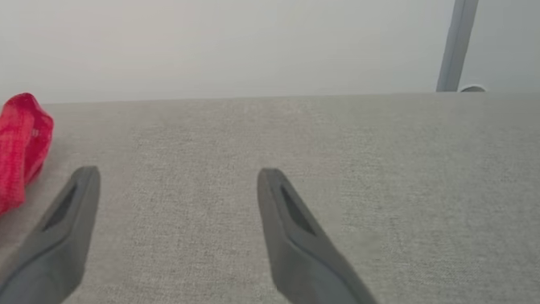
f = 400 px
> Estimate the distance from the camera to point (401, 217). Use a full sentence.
Judging by eye, point (401, 217) is 11.1in from the camera.
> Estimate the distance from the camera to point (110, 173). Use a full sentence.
Judging by eye, point (110, 173) is 12.1in from the camera.
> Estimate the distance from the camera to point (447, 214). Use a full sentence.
Judging by eye, point (447, 214) is 11.3in from the camera.
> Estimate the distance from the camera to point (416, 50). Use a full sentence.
Judging by eye, point (416, 50) is 23.1in from the camera.
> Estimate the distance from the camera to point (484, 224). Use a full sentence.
Judging by eye, point (484, 224) is 11.1in from the camera.
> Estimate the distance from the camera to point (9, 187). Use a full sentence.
Judging by eye, point (9, 187) is 9.6in from the camera.
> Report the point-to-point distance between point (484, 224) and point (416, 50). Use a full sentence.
A straight line from point (484, 224) to point (416, 50) would be 14.2in long.
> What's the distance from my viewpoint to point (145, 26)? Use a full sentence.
Point (145, 26) is at a depth of 21.2in.
